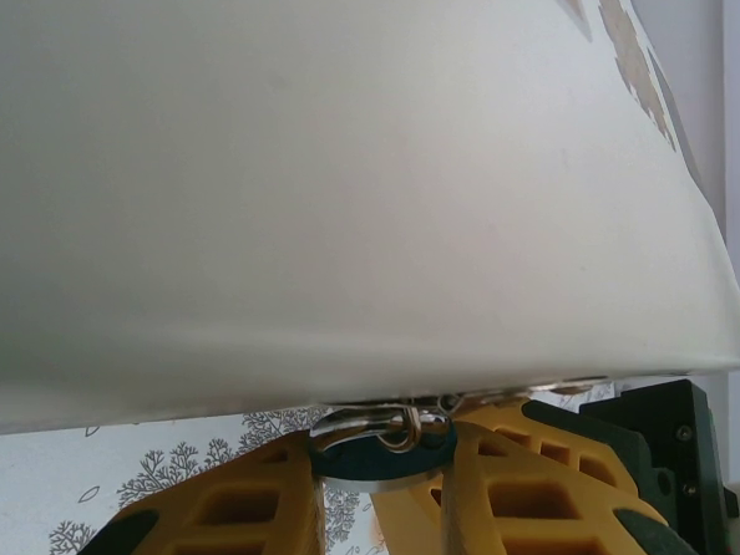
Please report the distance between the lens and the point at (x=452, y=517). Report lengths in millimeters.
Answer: 75 millimeters.
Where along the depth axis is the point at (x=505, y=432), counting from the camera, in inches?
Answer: 4.8 inches.
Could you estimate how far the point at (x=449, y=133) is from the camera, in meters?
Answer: 0.086 meters.
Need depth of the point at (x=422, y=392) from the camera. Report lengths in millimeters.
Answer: 81 millimeters.
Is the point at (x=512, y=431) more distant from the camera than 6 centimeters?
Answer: Yes.
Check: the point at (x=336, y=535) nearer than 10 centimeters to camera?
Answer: No.
